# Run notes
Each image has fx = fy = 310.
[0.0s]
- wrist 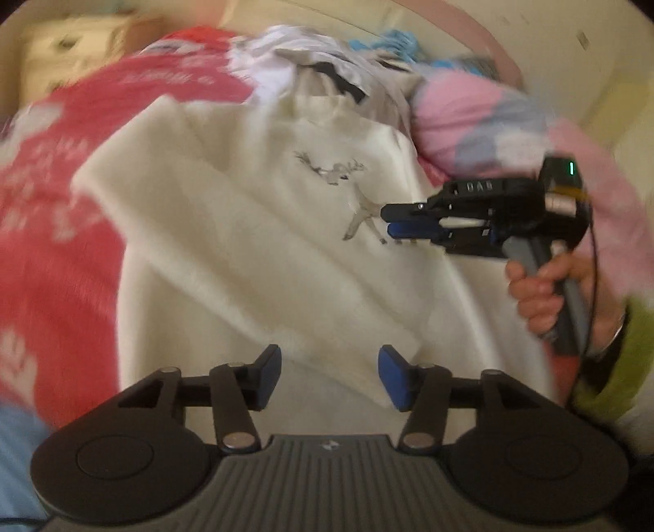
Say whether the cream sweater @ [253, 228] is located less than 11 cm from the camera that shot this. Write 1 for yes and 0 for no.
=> 0
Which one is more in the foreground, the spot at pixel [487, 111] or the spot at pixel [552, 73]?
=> The spot at pixel [487, 111]
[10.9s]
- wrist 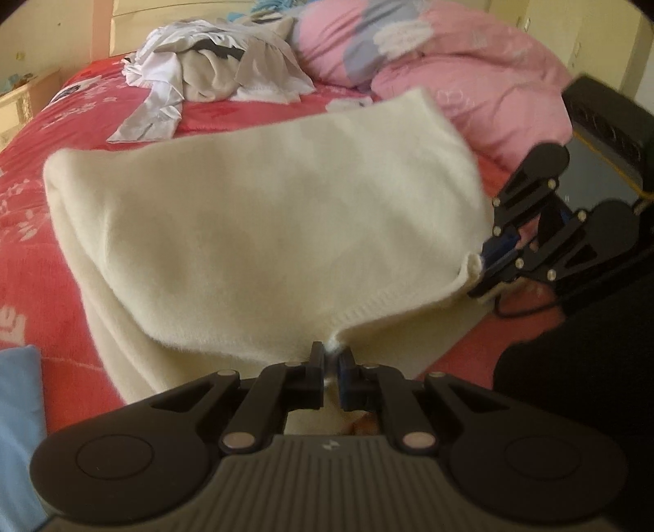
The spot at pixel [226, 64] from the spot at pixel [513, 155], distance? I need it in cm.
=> 54.1 cm
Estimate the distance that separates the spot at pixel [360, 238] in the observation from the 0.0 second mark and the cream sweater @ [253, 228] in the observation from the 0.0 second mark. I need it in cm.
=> 11.1 cm
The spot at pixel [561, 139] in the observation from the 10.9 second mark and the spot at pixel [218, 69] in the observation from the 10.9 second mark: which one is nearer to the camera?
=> The spot at pixel [561, 139] in the observation from the 10.9 second mark
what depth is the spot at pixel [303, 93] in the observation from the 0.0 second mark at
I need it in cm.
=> 43.9 cm
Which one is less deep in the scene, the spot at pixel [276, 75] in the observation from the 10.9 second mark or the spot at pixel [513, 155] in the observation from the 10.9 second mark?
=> The spot at pixel [513, 155] in the observation from the 10.9 second mark
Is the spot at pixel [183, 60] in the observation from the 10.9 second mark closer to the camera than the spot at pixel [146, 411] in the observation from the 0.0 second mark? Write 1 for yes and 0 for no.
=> 0
